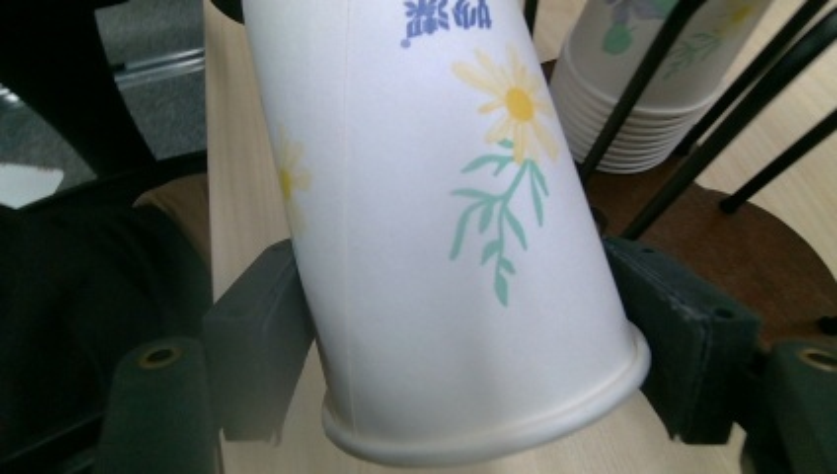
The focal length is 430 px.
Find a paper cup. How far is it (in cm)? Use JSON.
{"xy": [484, 350], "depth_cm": 5.6}
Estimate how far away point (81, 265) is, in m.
0.27
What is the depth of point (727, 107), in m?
0.20
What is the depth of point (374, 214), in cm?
5.6
